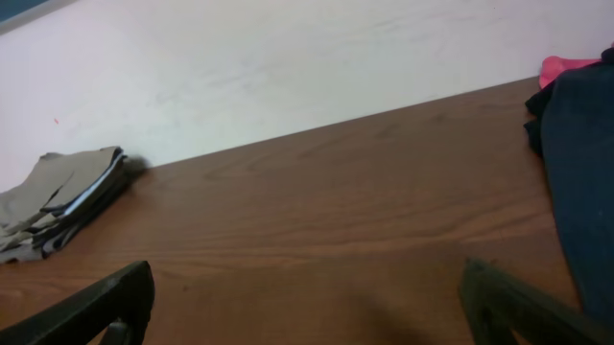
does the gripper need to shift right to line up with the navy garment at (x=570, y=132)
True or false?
True
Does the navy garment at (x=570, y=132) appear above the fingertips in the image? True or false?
True
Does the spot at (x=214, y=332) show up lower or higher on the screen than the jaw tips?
Lower
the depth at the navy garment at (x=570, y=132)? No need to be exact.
13 in
